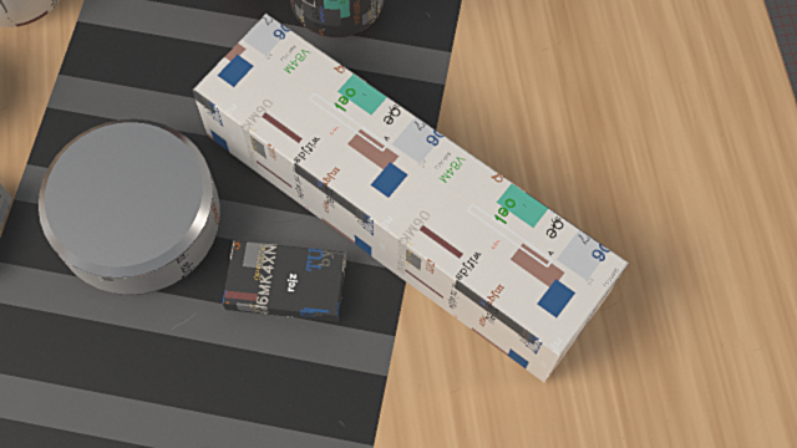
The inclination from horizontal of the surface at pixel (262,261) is 0°.
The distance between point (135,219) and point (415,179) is 0.14 meters.
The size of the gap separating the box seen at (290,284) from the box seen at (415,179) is 0.01 meters.
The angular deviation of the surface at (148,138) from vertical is 90°.
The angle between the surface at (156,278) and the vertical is 0°.
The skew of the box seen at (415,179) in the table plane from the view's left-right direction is 38°.
